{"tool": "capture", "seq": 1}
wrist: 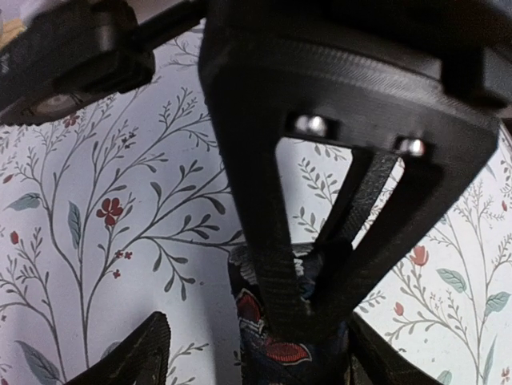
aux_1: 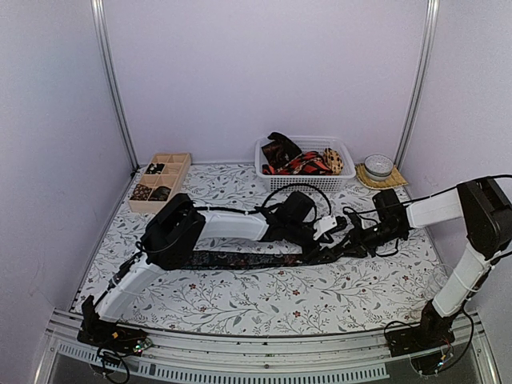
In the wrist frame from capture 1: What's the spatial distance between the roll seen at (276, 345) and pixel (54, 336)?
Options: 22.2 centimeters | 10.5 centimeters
10.5 centimeters
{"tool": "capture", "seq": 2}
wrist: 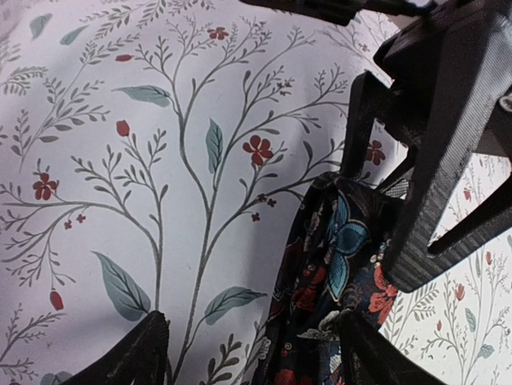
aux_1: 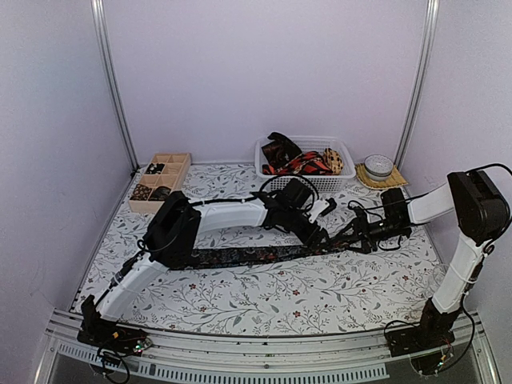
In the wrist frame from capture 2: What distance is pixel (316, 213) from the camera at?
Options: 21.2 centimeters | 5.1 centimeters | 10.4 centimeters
10.4 centimeters
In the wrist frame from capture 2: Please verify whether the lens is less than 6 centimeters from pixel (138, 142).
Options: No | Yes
No
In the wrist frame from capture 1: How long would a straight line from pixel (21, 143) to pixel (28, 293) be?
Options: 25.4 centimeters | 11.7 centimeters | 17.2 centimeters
11.7 centimeters
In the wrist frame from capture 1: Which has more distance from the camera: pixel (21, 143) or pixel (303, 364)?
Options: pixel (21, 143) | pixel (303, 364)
pixel (21, 143)
